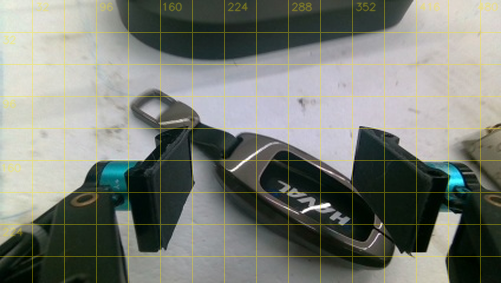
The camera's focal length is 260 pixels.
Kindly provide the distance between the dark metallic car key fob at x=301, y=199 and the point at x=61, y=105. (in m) 0.15 metres or so.
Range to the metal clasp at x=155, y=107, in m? Depth: 0.16 metres.
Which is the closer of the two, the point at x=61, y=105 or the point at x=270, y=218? The point at x=270, y=218 is nearer.
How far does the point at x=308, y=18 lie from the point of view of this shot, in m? About 0.19 metres.
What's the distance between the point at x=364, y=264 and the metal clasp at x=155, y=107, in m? approx 0.14 metres
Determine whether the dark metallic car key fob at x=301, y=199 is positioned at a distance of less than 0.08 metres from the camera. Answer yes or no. no
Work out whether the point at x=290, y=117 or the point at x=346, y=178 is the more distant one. The point at x=290, y=117.
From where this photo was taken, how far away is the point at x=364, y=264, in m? 0.11 metres, roughly.
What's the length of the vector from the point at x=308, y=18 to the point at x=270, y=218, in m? Just about 0.15 metres.
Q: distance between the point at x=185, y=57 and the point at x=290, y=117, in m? About 0.09 metres.
